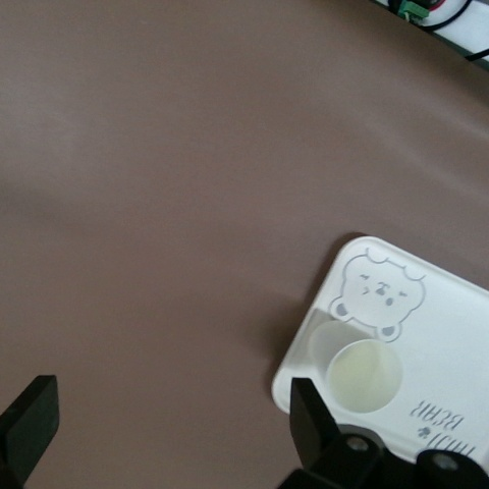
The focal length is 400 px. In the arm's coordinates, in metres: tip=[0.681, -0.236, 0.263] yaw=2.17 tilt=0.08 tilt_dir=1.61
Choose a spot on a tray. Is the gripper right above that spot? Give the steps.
Tray: pixel (452, 331)
Spot straight below the gripper: (172, 275)
Error right in the image ≈ 0.322 m
Error up in the image ≈ -0.077 m
Image right, in the arm's axes = (cos(yaw), sin(yaw)) = (cos(2.17), sin(2.17)) = (-0.564, 0.826)
Image up, in the arm's axes = (-sin(yaw), cos(yaw)) = (-0.826, -0.564)
Move = error right × image right + error up × image up = 0.322 × (-0.564, 0.826) + (-0.077) × (-0.826, -0.564) = (-0.118, 0.309) m
New position = tip + move = (0.681, -0.236) + (-0.118, 0.309) = (0.563, 0.073) m
Length of the move = √((-0.118)² + 0.309²) = 0.331 m
Lined up (within 0.02 m)? 0.331 ≥ 0.02, so no
